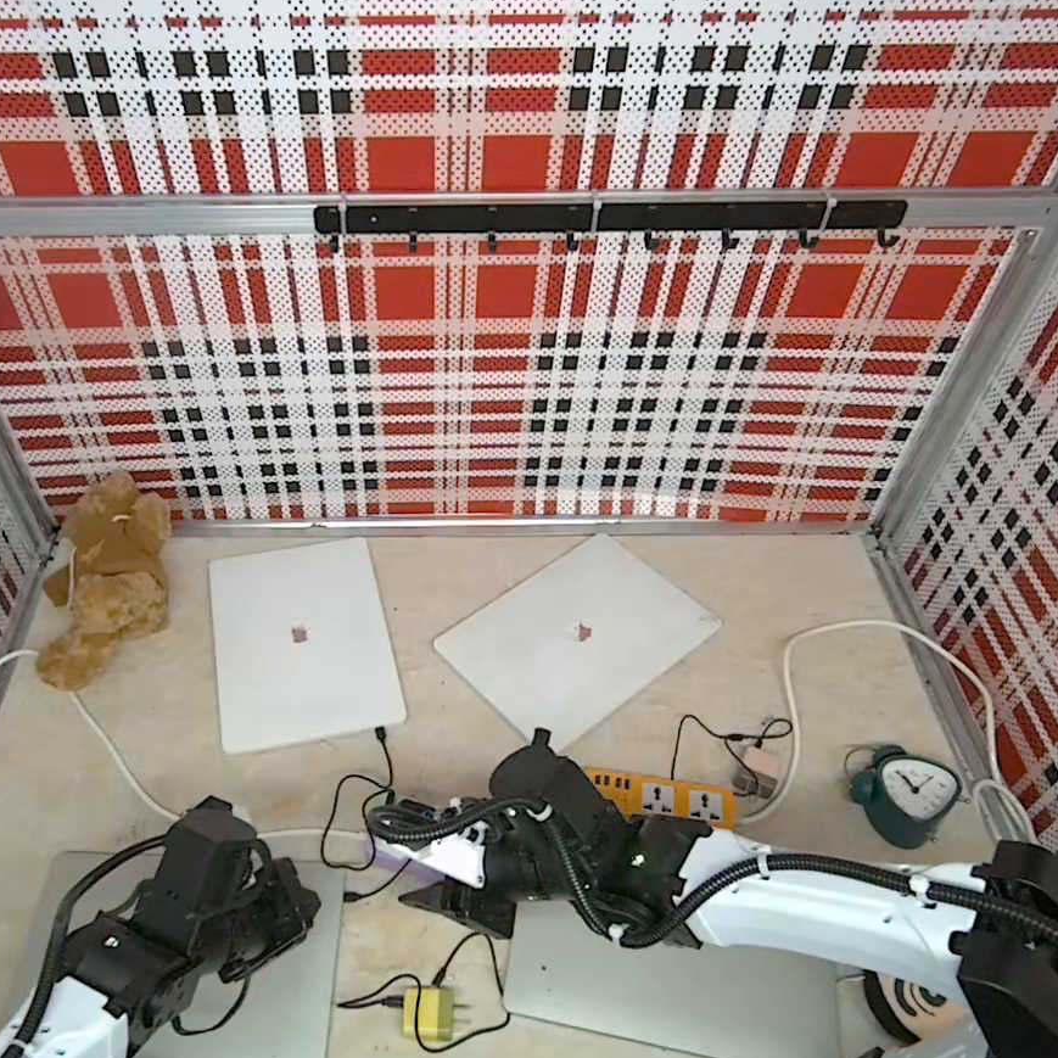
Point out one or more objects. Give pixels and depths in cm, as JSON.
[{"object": "black charger cable yellow adapter", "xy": [429, 1013], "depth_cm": 80.9}, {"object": "black hook rail", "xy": [575, 219], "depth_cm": 89.6}, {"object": "brown teddy bear", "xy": [113, 583], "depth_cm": 97.1}]
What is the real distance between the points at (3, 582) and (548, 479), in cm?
75.6
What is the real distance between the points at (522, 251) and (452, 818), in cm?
61.0
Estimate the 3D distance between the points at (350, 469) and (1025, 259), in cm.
81.4
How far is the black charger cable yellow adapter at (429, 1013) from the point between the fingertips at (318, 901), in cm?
14.2
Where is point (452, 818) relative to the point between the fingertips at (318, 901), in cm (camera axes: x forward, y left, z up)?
-7.6, -12.5, 9.6
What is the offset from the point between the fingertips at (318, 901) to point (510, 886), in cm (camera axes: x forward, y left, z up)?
-14.0, -16.9, 5.7
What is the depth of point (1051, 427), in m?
0.95
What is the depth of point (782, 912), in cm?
53.4
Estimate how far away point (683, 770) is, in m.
0.99
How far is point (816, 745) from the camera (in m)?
1.01
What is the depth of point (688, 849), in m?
0.61
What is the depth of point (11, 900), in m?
0.91
